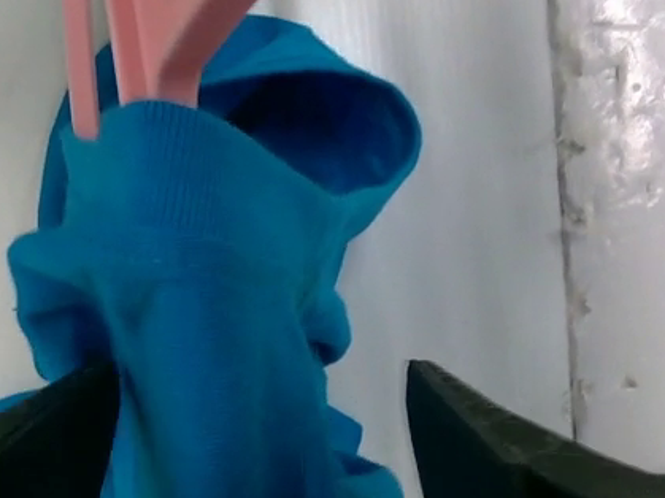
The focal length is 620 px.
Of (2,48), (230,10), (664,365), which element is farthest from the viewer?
(2,48)

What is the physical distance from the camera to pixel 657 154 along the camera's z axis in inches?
12.53

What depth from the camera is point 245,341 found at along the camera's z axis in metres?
0.11

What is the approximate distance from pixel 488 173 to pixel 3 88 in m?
0.27

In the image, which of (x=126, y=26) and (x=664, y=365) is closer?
(x=126, y=26)

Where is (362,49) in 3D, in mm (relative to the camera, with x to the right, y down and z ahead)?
(15, -102, 334)

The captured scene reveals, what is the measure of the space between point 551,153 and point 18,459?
29.4cm

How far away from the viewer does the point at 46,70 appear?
34.8 cm

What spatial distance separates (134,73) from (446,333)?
0.835 feet

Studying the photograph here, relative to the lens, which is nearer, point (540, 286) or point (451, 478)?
point (451, 478)

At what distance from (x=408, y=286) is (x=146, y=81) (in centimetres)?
24.6

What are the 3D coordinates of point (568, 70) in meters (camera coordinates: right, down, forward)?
(0.115, -0.087, 0.323)

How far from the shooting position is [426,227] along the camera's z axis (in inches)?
12.98

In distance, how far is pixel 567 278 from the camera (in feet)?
1.06

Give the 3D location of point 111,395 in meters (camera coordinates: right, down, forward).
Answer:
(-0.049, 0.032, 0.131)

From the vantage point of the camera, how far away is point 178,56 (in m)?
0.09

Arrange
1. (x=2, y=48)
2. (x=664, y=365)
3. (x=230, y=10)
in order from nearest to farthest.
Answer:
1. (x=230, y=10)
2. (x=664, y=365)
3. (x=2, y=48)

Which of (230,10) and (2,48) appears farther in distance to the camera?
(2,48)

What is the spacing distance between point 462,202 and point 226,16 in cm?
25.9

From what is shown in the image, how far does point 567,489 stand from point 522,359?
26.5cm

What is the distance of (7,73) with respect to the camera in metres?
0.35

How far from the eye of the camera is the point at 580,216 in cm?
32.2

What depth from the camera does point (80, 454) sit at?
0.11 meters
